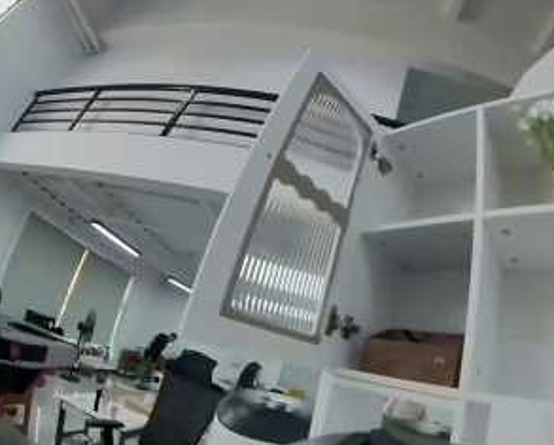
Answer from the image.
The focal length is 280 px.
Query: How far away from the viewer does the spot at (479, 430) sit?
Result: 12.4 inches.
Query: How far are the spot at (214, 112) and the spot at (452, 349) from each other?
Result: 126.5 inches.
Query: Quick one: the spot at (214, 112) nearer the lens than the spot at (301, 394)?
Result: Yes.
Query: Along the optical axis, what's the offset from the spot at (524, 347) to the spot at (280, 55)?
Result: 123.3 inches.
Query: Estimate the camera's range to the spot at (452, 349).
Result: 14.8 inches.
Query: What's the camera depth reading for the spot at (537, 432)?
Result: 23.8 inches.
Query: Tell me the distance between the spot at (479, 430) and the spot at (280, 55).
Result: 159.0 inches.
